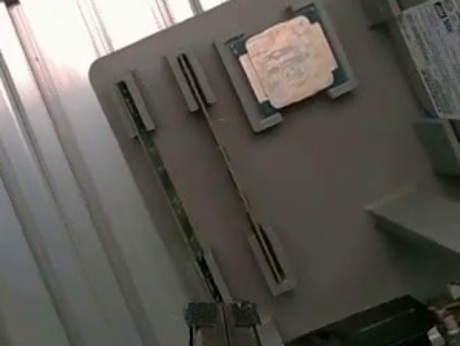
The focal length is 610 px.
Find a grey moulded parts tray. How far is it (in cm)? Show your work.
Location: (258, 178)
Edge pixels: (156, 224), (419, 108)
Apparent span = sqrt((419 - 156)**2 + (224 - 108)**2) = 287 px
Physical span ~ 16.8 cm
Depth = focal length * physical span / apparent span = 610 * 16.8 / 287 = 35.7 cm
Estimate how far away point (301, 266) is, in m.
0.351
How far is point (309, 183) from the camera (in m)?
0.352
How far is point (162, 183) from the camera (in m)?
0.344
